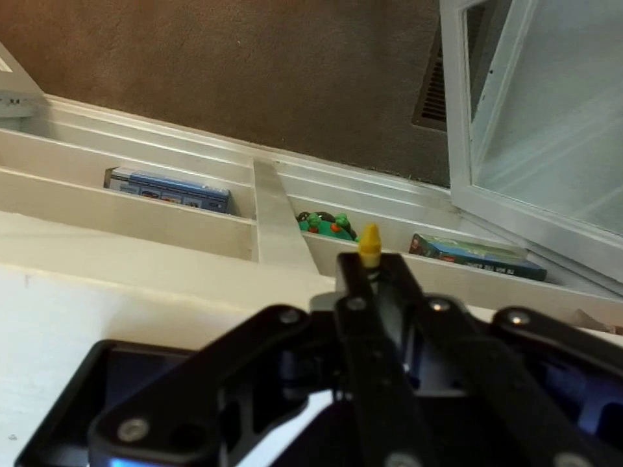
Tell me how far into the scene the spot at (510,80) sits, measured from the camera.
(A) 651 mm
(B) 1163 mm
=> (B)
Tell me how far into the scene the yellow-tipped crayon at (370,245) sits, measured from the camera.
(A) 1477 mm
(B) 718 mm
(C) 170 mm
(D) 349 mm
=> (C)
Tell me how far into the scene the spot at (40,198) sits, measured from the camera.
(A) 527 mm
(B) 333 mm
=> (A)
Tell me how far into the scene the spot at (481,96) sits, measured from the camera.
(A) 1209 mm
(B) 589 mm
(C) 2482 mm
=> (A)
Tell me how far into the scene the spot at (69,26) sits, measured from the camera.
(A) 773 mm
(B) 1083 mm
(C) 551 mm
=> (B)
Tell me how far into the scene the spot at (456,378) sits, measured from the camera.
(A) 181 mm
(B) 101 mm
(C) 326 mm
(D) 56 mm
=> (B)
